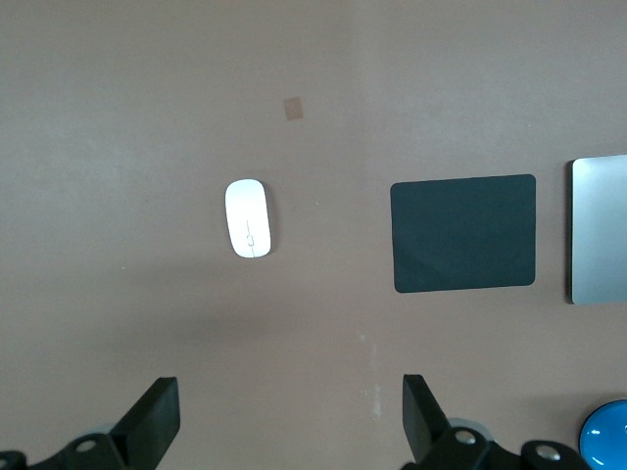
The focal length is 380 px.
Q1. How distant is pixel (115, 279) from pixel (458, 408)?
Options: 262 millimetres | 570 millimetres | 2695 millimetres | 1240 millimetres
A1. 570 millimetres

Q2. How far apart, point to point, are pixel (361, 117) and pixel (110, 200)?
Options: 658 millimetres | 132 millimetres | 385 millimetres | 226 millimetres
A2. 385 millimetres

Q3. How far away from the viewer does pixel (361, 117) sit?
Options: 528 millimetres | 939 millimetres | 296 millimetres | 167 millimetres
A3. 528 millimetres

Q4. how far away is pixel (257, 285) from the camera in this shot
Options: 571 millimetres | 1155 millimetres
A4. 571 millimetres

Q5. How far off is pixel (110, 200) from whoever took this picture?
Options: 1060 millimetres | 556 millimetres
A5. 556 millimetres

